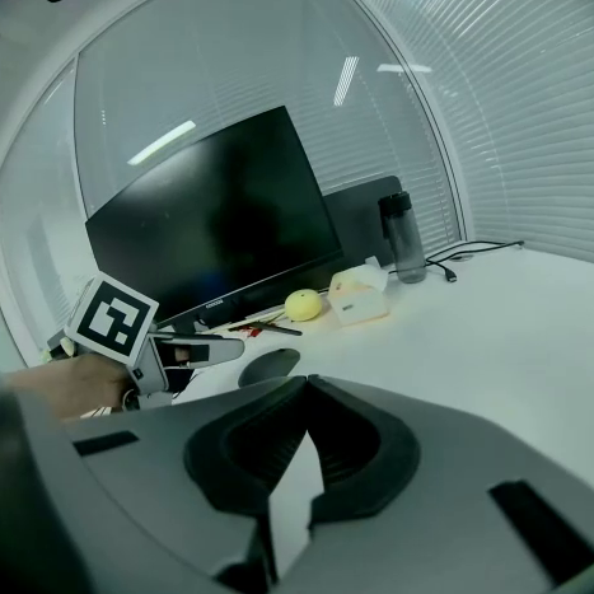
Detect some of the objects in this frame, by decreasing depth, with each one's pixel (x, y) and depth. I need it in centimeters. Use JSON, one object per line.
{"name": "yellow round fruit", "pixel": [305, 304], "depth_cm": 40.4}
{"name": "black computer monitor", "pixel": [237, 219], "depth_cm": 37.6}
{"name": "grey water bottle", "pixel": [400, 228], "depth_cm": 37.5}
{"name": "white tissue pack", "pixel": [355, 294], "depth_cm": 32.3}
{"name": "black computer mouse", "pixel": [280, 361], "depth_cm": 30.3}

